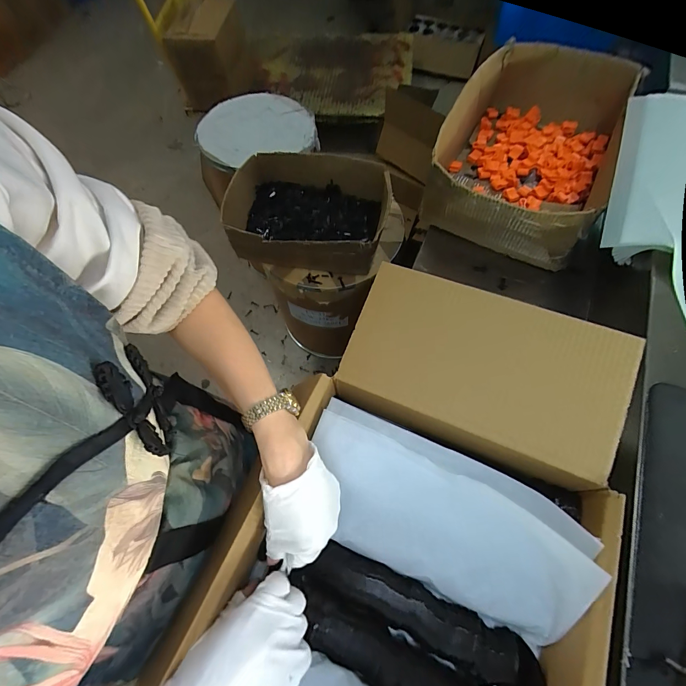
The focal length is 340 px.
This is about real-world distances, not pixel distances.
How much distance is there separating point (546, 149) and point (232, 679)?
99.4cm

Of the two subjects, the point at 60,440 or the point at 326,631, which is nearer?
the point at 60,440

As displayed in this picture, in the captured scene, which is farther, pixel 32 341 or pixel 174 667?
pixel 174 667

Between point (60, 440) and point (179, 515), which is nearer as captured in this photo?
point (60, 440)

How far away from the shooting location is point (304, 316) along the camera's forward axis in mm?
1121

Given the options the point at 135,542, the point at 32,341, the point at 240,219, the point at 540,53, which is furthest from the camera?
the point at 240,219

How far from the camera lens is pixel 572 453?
0.35 m

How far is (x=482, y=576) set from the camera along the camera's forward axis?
1.118 feet

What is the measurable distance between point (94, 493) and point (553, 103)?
1.08 meters

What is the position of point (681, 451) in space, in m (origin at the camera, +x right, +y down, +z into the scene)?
(0.338, 0.108, 0.338)

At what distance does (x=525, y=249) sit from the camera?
0.59 metres

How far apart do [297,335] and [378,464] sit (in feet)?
3.53

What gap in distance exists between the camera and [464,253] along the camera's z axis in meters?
0.65

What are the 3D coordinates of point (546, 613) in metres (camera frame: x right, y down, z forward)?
(0.195, 0.259, 0.324)

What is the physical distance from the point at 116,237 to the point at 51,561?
7.66 inches

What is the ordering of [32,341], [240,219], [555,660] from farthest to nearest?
[240,219]
[555,660]
[32,341]

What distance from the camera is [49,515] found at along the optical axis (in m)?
0.15

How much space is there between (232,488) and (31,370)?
32.8 centimetres

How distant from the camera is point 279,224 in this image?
3.311 ft

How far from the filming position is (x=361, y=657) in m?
0.33

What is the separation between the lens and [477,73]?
2.307 ft

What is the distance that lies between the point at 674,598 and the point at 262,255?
943mm

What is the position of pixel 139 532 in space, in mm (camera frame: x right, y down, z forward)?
(-121, 112, 201)
